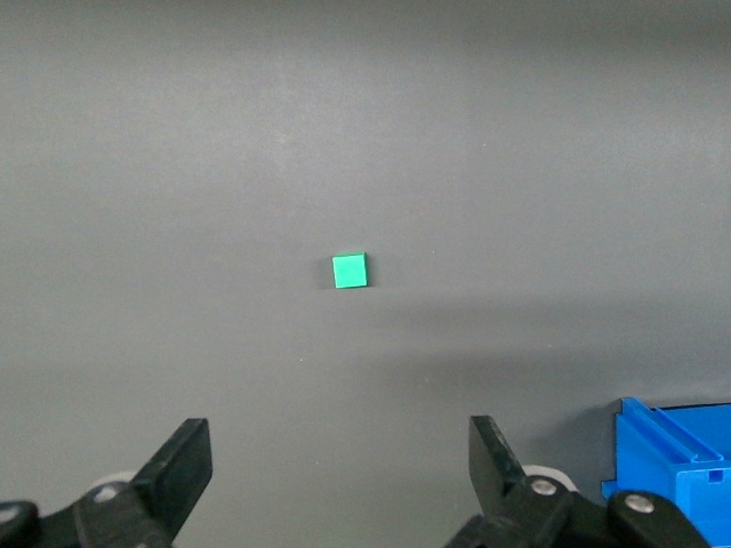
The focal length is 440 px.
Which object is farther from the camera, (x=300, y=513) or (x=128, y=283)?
(x=300, y=513)

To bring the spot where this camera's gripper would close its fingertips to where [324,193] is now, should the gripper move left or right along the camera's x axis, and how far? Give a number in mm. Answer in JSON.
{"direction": "left", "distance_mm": 41}

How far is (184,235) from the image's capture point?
52.9 centimetres

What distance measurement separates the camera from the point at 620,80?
487 millimetres

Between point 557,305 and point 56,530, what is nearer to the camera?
point 56,530

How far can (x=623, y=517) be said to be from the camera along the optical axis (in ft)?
0.306

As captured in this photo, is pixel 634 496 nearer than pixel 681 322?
Yes

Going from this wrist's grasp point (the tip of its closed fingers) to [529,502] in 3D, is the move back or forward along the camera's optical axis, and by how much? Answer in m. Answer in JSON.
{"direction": "back", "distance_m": 0.064}

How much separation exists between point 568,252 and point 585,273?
0.109 feet

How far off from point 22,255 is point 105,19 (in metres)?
0.295

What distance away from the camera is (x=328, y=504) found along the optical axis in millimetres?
586

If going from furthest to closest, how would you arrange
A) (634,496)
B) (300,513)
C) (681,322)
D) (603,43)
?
(300,513)
(681,322)
(603,43)
(634,496)

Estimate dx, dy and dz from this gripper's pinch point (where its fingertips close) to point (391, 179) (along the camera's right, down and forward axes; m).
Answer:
(0.036, -0.177, 0.348)

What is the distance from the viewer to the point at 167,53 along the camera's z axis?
0.494 m

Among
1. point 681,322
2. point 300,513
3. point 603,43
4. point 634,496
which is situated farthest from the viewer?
point 300,513

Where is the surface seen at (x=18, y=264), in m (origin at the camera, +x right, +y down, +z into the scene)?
(-0.431, -0.018, 0.540)

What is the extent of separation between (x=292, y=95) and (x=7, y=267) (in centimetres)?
41.1

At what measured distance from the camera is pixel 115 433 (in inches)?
22.68

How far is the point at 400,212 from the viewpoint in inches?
20.42

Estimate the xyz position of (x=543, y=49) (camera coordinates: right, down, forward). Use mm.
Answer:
(192, -253, 484)

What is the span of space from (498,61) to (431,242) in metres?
0.214

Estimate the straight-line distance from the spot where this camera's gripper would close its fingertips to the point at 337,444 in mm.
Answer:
435

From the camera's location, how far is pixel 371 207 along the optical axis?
518 mm

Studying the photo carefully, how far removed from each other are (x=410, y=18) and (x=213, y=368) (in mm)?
472

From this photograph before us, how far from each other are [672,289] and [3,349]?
0.833 metres

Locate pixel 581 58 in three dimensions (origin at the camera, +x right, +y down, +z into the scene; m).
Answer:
(0.235, -0.243, 0.485)

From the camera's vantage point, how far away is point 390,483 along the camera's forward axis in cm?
57.8
